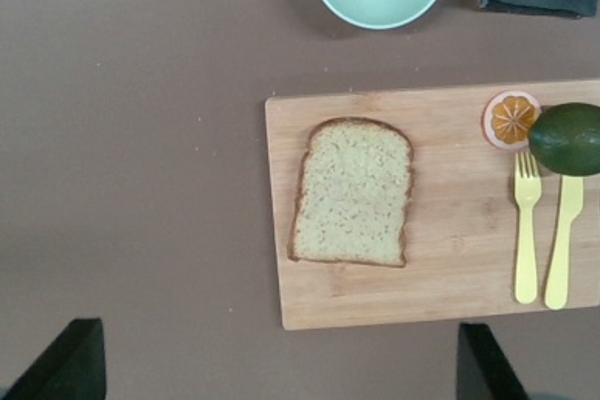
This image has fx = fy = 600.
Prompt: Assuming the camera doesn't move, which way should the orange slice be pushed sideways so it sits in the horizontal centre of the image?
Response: Left.

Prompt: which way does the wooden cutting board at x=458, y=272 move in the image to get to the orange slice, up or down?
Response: Up.

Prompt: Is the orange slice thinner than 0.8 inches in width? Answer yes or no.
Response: No.

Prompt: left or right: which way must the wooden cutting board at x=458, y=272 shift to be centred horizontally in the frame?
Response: Left.

